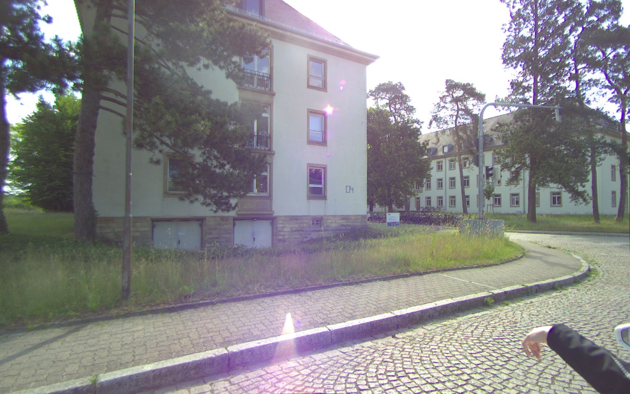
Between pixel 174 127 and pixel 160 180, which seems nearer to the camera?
pixel 174 127

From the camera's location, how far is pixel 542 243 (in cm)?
1419

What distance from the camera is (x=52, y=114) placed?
42.3 m

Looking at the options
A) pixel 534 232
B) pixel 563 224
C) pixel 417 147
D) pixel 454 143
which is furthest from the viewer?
pixel 454 143

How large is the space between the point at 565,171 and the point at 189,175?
81.3 ft

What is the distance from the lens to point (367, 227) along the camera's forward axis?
2144 cm

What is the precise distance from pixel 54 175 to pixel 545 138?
51883mm

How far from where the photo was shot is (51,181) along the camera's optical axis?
127 feet

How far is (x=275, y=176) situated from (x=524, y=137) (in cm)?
2094

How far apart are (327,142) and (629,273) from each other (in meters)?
16.5

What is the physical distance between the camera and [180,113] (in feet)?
29.1

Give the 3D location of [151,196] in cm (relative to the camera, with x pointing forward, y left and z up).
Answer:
(1636, 843, 12)

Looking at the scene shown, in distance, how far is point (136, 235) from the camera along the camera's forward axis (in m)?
16.0

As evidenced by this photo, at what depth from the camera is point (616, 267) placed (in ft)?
28.2

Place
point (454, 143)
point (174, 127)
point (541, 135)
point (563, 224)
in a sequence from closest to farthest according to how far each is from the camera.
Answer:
point (174, 127), point (563, 224), point (541, 135), point (454, 143)

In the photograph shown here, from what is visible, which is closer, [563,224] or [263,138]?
[263,138]

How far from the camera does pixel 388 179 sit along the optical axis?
35.6 meters

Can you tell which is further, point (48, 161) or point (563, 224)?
point (48, 161)

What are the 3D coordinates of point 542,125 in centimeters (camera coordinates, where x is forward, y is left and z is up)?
(2452, -1706, 541)

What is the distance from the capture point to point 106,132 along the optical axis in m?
15.5

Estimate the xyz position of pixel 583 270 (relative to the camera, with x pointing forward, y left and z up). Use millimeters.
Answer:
(8296, -6842, -1756)

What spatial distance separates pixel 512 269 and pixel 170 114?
8936mm

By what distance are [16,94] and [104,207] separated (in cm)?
983
